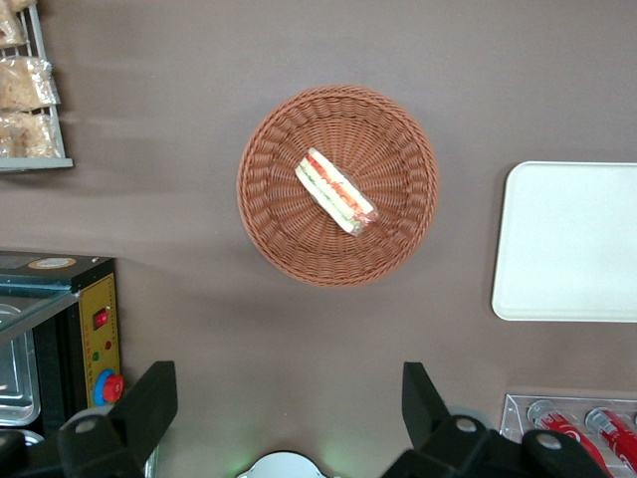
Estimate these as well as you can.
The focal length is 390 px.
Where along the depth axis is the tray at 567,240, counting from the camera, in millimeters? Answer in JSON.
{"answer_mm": 632}
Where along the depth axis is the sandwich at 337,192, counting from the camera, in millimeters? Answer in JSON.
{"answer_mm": 523}
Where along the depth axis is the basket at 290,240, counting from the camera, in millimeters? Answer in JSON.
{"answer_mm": 622}
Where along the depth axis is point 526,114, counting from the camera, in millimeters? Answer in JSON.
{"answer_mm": 591}
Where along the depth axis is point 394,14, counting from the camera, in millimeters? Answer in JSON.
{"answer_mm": 561}
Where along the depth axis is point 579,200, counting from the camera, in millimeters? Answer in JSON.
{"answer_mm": 617}
